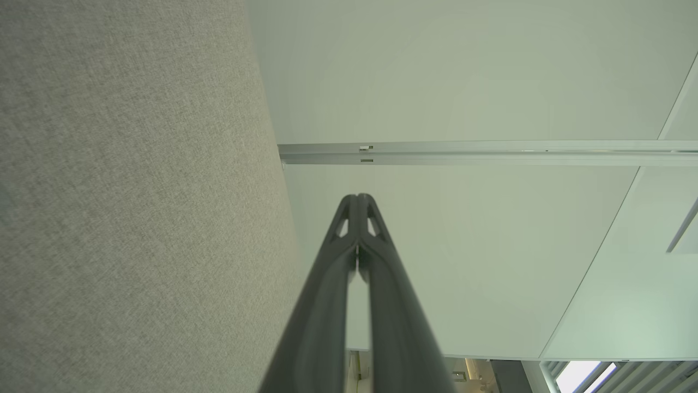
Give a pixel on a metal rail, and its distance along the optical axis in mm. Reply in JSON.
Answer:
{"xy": [491, 153], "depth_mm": 658}

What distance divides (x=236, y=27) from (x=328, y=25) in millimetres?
330

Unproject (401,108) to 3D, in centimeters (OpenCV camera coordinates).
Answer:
(12.4, -19.1, 62.4)

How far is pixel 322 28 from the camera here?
555 millimetres

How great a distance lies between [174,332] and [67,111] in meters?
0.160

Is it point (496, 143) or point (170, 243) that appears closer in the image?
point (170, 243)

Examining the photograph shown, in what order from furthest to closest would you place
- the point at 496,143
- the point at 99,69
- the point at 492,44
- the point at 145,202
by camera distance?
the point at 496,143 → the point at 492,44 → the point at 145,202 → the point at 99,69

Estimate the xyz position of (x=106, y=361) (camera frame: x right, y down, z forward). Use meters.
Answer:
(-0.137, 0.097, 0.144)

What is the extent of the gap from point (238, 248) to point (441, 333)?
0.988m

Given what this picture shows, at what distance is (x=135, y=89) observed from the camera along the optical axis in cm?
16.2

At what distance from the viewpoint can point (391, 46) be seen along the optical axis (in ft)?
1.809

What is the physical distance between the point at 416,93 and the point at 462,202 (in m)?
0.333

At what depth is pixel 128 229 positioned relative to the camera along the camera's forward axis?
0.159 meters

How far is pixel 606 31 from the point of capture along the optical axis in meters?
0.485

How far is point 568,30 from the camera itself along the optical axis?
1.626 ft

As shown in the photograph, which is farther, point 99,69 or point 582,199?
point 582,199

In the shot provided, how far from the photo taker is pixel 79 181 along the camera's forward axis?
0.131 meters

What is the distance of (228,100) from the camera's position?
0.870ft
